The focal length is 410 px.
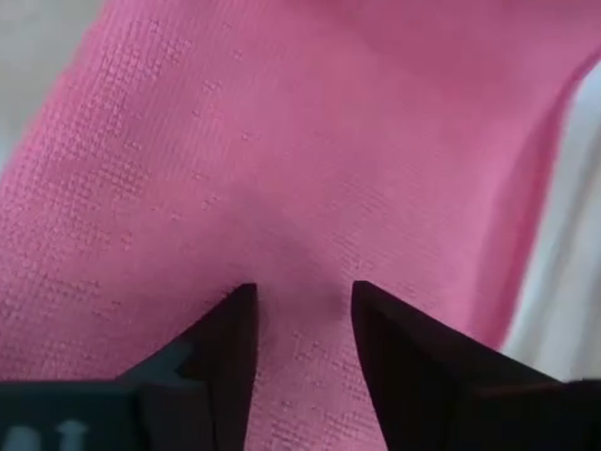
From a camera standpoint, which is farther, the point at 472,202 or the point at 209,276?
the point at 472,202

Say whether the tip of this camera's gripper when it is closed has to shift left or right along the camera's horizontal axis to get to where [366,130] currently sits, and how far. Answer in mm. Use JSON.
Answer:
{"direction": "right", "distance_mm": 20}

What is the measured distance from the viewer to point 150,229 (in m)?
0.10

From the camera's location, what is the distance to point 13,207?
88 millimetres

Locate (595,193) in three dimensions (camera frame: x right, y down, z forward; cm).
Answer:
(12.2, -1.3, 17.8)

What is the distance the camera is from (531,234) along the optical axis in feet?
0.53

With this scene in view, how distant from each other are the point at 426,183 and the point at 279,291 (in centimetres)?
6.3

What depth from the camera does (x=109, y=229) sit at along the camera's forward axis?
0.10 meters

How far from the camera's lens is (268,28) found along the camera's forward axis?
0.12 m

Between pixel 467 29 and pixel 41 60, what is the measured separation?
14.0cm

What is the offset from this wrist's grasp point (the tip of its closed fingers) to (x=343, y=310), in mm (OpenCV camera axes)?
(12, 5, 14)

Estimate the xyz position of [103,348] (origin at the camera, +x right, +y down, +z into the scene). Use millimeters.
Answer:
(-49, 30, 95)

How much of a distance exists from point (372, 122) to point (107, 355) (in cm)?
10.3

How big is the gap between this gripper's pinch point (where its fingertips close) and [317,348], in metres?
0.02

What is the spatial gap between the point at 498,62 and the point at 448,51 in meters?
0.02

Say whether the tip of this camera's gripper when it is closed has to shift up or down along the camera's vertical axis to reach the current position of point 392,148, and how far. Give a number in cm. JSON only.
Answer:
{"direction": "up", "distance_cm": 4.5}

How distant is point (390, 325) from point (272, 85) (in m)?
0.07

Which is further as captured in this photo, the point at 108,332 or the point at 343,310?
the point at 343,310

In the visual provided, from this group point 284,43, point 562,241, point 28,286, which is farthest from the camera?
point 562,241

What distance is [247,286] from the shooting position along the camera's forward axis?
0.335 ft

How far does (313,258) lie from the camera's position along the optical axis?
12.1 centimetres

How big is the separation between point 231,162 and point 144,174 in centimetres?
2.4

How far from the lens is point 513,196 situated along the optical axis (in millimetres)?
158

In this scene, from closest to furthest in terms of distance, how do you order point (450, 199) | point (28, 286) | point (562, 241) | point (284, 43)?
1. point (28, 286)
2. point (284, 43)
3. point (450, 199)
4. point (562, 241)

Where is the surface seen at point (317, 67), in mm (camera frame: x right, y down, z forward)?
(5, -48, 125)

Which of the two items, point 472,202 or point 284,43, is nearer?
point 284,43

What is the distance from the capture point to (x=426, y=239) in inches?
5.46
